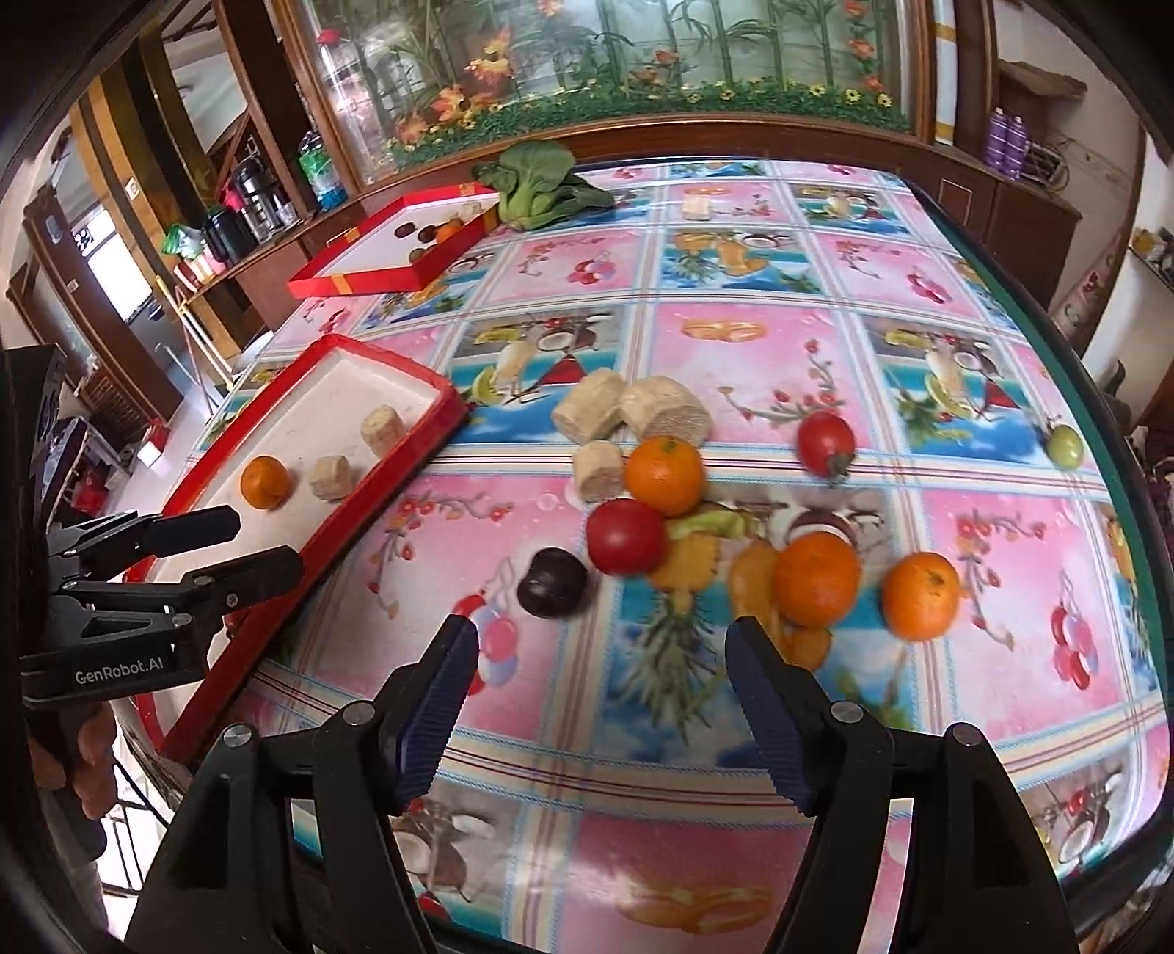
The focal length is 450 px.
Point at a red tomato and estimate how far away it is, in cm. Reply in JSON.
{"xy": [626, 536], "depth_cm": 17.0}
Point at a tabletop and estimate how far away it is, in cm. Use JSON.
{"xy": [734, 279], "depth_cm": 29.9}
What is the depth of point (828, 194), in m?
0.382
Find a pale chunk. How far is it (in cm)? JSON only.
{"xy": [599, 469], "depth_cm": 19.3}
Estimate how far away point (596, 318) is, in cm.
29.3
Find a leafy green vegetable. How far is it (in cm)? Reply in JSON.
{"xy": [540, 184], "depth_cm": 37.8}
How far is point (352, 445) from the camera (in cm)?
26.6
